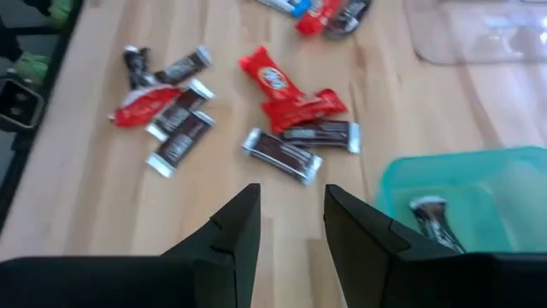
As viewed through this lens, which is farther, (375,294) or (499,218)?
(499,218)

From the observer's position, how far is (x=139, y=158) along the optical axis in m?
0.294

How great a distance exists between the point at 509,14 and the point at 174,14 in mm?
418

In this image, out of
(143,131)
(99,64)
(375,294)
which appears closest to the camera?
(375,294)

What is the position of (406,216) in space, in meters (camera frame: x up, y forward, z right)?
(-0.058, 0.247, 0.120)

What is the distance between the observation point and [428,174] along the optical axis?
0.755 feet

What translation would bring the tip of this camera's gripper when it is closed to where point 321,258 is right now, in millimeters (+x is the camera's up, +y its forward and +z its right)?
(-74, 133, 33)

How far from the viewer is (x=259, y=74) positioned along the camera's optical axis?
305mm

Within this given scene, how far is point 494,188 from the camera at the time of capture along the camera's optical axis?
0.248 m

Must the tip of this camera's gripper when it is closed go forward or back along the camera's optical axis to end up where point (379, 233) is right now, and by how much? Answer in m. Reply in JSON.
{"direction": "back", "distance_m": 0.041}

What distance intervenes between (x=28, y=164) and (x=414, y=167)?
389 millimetres

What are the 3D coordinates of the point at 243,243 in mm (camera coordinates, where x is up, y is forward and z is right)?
(-22, 66, -7)

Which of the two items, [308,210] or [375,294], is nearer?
[375,294]

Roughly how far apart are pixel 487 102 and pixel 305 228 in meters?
0.230

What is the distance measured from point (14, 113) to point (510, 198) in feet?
1.603

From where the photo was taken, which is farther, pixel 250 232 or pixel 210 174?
pixel 210 174

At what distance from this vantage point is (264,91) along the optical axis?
30.3 cm

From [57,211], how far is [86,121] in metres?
0.104

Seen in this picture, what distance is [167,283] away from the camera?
34 millimetres

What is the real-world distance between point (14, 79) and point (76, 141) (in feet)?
0.293

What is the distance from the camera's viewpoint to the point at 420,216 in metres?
0.238

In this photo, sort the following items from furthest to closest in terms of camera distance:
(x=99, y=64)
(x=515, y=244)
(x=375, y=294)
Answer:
(x=99, y=64) → (x=515, y=244) → (x=375, y=294)

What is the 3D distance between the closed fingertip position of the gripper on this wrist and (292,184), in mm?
161

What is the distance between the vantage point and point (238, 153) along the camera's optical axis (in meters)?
0.287

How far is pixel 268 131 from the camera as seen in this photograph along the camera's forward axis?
0.963 ft

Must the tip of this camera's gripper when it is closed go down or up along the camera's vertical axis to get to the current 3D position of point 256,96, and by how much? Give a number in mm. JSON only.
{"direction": "up", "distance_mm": 82}

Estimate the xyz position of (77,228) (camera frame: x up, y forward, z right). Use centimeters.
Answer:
(-7.4, 27.1, -19.2)
